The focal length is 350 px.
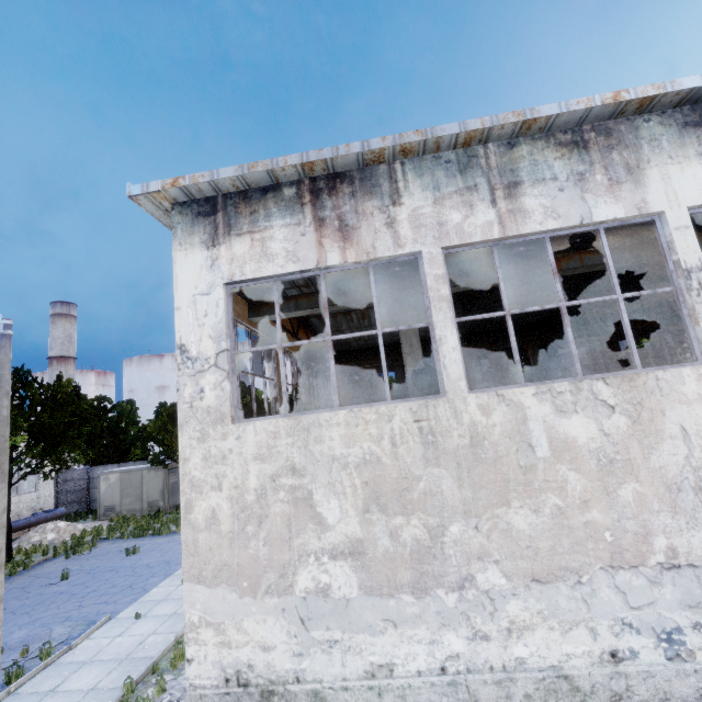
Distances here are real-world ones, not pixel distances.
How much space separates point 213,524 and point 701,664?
7.37 meters

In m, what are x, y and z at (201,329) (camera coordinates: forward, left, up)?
(6.54, 2.79, 0.40)

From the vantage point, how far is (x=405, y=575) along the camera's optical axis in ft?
17.9

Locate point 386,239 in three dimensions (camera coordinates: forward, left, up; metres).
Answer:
(6.43, -0.65, 2.04)

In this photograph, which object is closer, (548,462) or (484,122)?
(548,462)

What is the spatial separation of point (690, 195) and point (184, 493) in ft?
32.8

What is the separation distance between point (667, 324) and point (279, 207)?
2346cm

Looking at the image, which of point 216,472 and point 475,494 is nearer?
point 475,494

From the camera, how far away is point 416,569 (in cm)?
545

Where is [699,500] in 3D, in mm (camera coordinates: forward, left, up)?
(5176, -5135, -2208)

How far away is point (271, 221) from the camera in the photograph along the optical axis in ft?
22.2

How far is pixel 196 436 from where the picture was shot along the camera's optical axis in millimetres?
6207

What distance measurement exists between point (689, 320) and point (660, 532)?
11.0 ft

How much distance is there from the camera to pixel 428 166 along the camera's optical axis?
658 centimetres

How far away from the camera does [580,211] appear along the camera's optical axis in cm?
611

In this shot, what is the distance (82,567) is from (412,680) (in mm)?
17874

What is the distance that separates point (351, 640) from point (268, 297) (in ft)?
30.2

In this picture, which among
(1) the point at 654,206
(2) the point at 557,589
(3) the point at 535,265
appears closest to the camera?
(2) the point at 557,589

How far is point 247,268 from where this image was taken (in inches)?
262

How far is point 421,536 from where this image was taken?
5.52 meters

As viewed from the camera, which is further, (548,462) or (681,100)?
(681,100)

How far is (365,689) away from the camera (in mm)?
5250

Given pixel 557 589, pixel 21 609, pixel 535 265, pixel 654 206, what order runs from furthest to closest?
1. pixel 21 609
2. pixel 535 265
3. pixel 654 206
4. pixel 557 589
